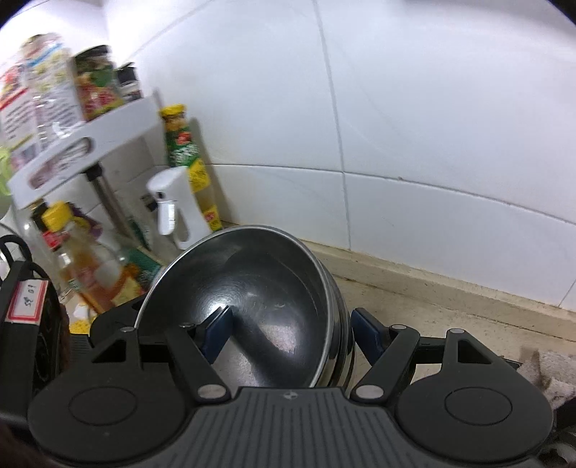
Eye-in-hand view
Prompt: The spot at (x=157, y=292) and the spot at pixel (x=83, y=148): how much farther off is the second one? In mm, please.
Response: about 38 mm

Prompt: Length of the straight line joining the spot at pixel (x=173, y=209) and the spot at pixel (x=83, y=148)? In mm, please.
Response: about 133 mm

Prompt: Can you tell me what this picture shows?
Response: A black gripper is in front of a dark, round pan-like object on a counter, with bottles and a white rack of packets and jars against a white tiled wall.

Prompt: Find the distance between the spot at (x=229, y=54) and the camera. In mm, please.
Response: about 275 mm

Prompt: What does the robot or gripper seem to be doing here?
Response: Handling a dark, round pan-like object

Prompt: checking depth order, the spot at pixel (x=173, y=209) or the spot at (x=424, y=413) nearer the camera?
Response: the spot at (x=424, y=413)

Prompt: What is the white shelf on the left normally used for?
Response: Storing condiments and seasonings

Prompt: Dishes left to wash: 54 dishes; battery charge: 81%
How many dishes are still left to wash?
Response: There are 54 dishes left to wash.

